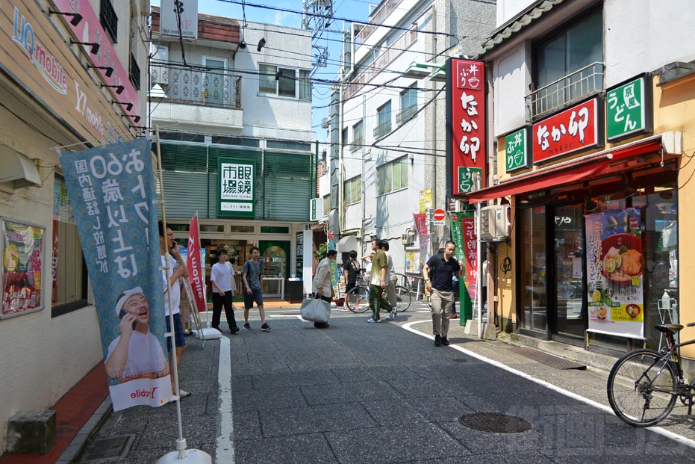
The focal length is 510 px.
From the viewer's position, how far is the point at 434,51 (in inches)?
867

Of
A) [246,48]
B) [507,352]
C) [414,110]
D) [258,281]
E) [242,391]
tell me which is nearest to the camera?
[242,391]

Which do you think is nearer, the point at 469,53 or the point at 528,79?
the point at 528,79

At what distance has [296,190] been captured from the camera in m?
18.4

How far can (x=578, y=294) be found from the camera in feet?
28.1

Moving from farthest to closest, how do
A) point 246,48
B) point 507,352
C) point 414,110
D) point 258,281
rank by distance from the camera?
point 414,110, point 246,48, point 258,281, point 507,352

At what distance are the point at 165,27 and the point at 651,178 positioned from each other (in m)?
12.4

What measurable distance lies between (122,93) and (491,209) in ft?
24.7

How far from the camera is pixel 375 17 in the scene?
1113 inches

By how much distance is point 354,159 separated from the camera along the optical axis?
101 feet

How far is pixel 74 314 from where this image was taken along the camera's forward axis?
672cm

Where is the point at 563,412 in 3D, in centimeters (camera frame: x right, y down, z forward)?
(237, 198, 552)

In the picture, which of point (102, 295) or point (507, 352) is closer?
point (102, 295)

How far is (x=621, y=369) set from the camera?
5.14 meters

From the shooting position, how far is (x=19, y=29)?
4451 millimetres

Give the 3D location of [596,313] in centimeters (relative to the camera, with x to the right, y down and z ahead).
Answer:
(391, 128, 794)

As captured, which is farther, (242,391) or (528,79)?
(528,79)

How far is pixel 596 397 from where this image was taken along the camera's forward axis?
6.15m

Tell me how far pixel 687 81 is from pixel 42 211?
25.8 ft

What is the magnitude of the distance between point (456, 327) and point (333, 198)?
23411 millimetres

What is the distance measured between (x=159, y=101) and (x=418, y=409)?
15.6 meters

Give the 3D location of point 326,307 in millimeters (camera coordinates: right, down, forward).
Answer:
(-479, 1727, 11567)

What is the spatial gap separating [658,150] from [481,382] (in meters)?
3.78
